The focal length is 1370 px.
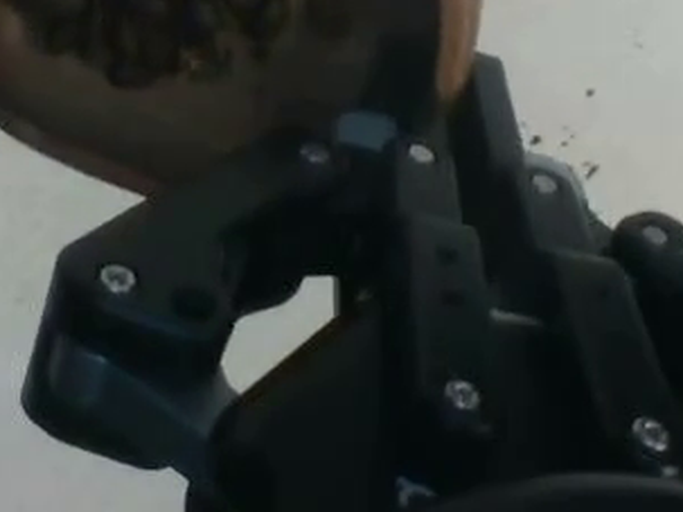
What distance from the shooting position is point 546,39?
47.0cm

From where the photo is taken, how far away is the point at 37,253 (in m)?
0.437

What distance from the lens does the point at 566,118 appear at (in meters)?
0.498

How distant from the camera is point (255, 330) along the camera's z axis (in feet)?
1.643

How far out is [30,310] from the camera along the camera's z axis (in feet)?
1.480

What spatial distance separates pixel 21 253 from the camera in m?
0.435

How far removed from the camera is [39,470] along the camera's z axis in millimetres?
501
